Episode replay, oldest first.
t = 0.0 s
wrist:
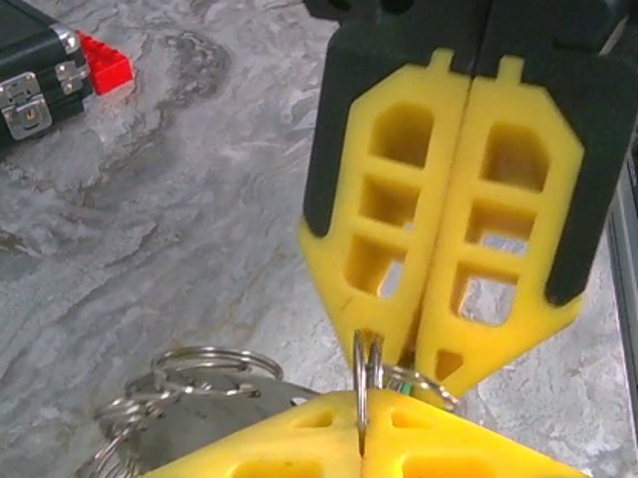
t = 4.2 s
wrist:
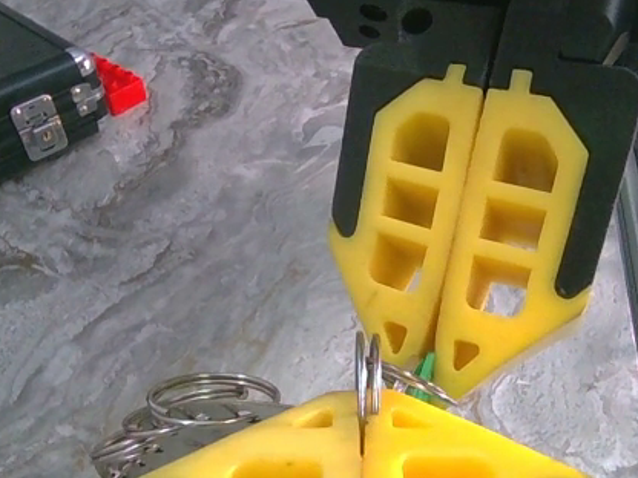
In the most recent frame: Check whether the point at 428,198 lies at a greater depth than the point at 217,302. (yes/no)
No
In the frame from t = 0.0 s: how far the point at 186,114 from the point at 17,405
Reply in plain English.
The straight-line distance between the point at 186,114 and the point at 17,405 is 9.1 inches.
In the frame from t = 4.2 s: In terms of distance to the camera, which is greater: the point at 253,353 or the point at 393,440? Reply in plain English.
Comparing how far the point at 253,353 and the point at 393,440 are from the camera, the farther is the point at 253,353.
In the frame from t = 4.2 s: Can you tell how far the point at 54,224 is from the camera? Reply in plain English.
The camera sees the point at 54,224 at a depth of 15.1 inches.
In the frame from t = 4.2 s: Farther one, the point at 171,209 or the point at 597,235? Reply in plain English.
As for the point at 171,209 and the point at 597,235, the farther away is the point at 171,209.
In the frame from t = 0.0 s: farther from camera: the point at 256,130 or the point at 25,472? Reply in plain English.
Seen from the camera, of the point at 256,130 and the point at 25,472 the further one is the point at 256,130.
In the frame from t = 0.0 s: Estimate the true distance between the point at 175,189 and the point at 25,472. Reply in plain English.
A straight line from the point at 175,189 to the point at 25,472 would be 7.2 inches long.
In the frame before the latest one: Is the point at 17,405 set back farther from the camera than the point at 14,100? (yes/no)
No
